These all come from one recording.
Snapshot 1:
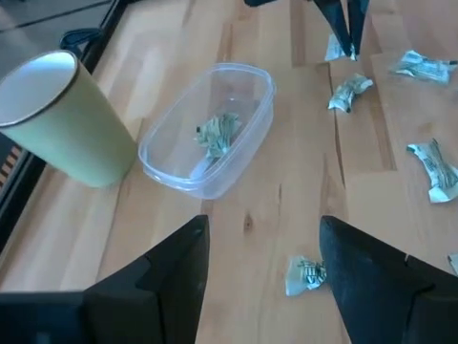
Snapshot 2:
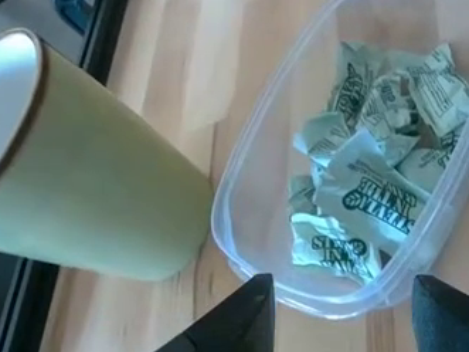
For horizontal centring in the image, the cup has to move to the right.
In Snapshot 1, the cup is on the left.
